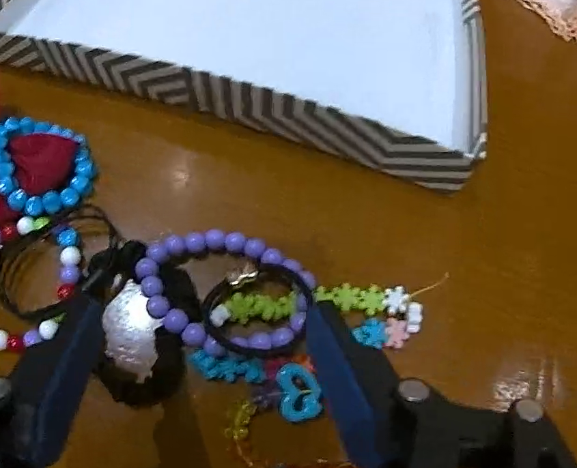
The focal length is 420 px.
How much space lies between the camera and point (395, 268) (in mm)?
193

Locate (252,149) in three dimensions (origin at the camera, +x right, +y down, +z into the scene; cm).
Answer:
(-1.8, -4.3, 21.1)

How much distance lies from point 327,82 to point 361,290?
0.124m

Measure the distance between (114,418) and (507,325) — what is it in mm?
186

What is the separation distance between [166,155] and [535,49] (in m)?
0.301

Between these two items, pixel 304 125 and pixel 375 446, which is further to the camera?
pixel 304 125

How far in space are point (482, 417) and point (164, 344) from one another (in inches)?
4.88

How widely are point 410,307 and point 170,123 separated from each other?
154mm

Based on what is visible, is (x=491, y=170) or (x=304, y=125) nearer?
(x=304, y=125)

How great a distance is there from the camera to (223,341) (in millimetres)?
154

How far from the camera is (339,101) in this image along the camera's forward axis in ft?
0.747

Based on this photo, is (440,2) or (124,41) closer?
(124,41)

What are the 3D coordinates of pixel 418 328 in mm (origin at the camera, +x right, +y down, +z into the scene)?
(58, 41, 175)

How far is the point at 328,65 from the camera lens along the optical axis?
0.238 meters

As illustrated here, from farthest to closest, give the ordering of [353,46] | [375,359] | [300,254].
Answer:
1. [353,46]
2. [300,254]
3. [375,359]

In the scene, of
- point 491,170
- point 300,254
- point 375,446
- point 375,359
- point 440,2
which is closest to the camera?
point 375,446

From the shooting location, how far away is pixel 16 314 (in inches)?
6.36

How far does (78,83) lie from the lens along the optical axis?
0.730 ft

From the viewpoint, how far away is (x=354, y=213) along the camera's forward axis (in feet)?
0.662

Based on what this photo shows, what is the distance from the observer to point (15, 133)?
185 mm

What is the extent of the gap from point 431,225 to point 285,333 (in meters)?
0.093

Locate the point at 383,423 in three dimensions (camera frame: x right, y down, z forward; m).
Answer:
(0.020, 0.037, 0.074)

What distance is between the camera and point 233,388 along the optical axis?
164mm
